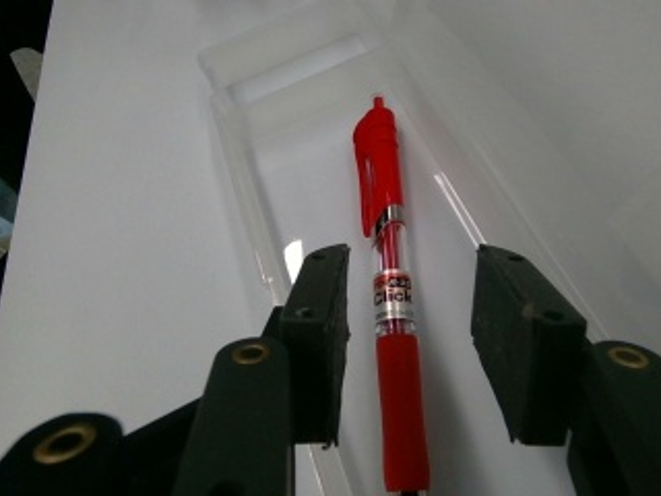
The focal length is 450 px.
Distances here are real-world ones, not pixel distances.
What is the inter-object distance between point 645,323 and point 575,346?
2.81 inches

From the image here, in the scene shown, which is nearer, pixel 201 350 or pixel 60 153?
pixel 201 350

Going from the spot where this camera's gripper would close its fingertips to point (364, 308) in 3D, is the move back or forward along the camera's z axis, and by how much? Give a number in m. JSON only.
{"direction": "forward", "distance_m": 0.030}

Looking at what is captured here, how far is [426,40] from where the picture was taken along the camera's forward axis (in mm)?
191

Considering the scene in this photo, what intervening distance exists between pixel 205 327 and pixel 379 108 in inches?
3.87

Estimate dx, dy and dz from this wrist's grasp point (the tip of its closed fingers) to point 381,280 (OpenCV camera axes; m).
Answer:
(-0.003, 0.003, 0.021)

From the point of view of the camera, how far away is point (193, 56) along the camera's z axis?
226 mm

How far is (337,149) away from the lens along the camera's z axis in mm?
175

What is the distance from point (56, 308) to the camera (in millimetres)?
173

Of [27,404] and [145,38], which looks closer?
[27,404]

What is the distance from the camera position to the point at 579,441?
0.067 metres

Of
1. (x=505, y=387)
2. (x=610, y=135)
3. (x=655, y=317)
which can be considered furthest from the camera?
(x=610, y=135)

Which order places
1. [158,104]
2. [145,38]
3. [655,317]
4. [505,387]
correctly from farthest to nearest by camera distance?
[145,38]
[158,104]
[655,317]
[505,387]

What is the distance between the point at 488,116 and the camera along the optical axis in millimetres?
163

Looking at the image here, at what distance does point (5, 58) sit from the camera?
38.7 cm

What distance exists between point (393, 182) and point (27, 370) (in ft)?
0.464

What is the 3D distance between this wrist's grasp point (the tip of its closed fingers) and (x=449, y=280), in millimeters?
33

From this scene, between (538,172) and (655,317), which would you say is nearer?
(655,317)

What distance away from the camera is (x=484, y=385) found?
0.399 feet

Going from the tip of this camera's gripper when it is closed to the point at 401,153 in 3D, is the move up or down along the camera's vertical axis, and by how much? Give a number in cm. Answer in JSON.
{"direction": "up", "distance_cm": 4.1}

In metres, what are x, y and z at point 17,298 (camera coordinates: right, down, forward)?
(-0.119, 0.019, 0.180)

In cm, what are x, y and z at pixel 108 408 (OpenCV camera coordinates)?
(-7.1, 5.1, 14.9)

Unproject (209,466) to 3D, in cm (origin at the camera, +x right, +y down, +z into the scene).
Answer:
(-1.3, 2.4, 5.1)

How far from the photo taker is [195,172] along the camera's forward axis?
0.189 meters

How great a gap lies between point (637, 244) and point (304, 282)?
4.17 inches

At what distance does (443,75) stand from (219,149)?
9.7 centimetres

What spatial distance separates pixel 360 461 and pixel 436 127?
0.387 feet
